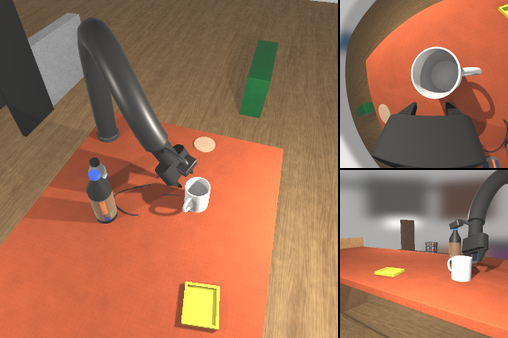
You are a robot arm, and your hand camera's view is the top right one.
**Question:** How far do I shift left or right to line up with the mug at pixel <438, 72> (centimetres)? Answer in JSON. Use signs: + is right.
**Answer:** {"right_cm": 1.5}

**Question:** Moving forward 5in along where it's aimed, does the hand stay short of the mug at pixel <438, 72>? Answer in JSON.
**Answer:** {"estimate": false}

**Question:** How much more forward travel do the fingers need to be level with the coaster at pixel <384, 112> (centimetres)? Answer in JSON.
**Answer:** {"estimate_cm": 8.6}

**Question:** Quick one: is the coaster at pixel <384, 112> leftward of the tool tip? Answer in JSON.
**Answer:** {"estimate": true}

